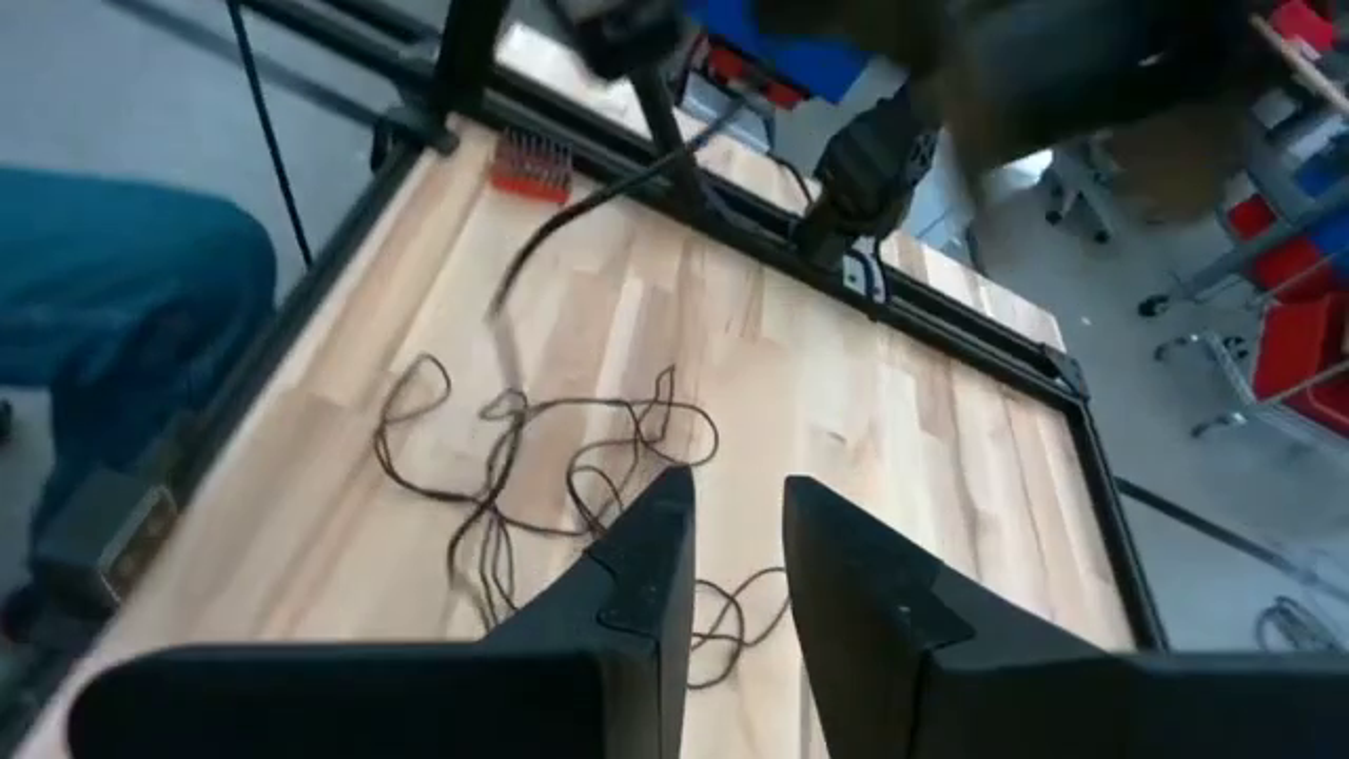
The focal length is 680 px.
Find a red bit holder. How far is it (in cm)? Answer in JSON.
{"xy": [532, 161], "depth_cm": 57.2}
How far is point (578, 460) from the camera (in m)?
0.45
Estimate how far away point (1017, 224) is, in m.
3.04
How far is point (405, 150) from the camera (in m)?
0.54
